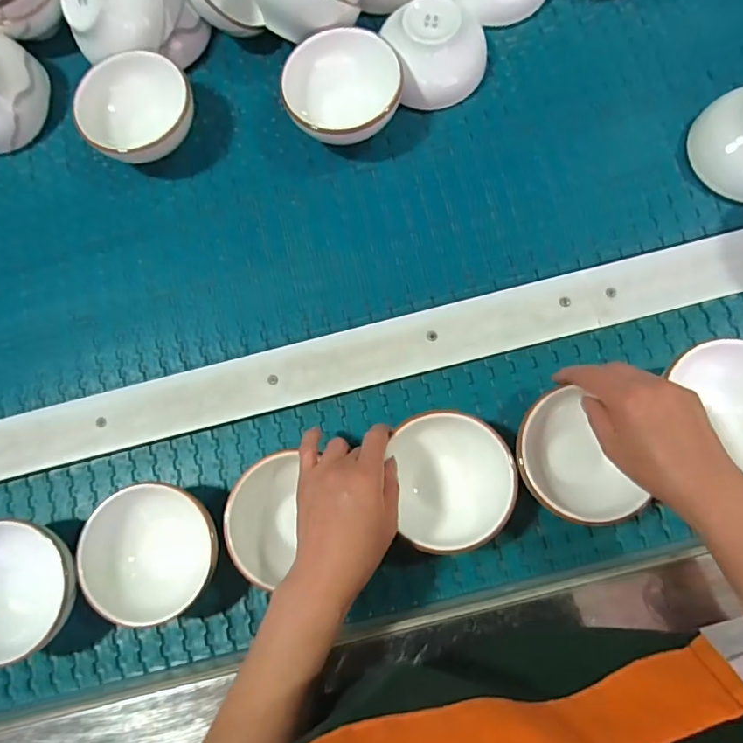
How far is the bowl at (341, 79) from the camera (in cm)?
49.0
